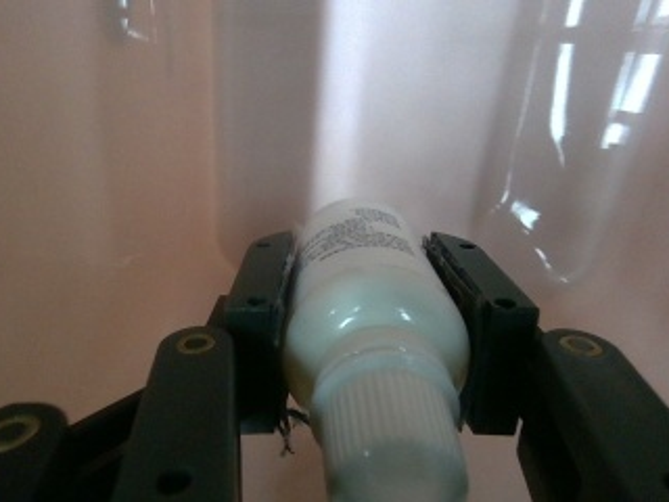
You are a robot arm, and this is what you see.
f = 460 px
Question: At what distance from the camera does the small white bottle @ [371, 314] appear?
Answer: 7.0 centimeters

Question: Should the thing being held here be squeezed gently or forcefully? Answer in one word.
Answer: Gently

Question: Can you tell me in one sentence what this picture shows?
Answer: A white bottle with a ribbed cap is held between two black gripper fingers in front of a smooth, shiny, pale pinkish surface.

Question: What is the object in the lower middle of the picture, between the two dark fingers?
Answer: It is a white plastic bottle with a ribbed cap.

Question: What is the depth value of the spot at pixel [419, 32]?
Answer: 14.3 centimeters

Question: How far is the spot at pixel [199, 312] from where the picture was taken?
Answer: 18.3 centimeters

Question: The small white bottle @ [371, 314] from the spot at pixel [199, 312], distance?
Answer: 12.9 centimeters

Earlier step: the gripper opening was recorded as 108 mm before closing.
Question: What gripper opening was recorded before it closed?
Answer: The recorded gripper opening was 108 mm.

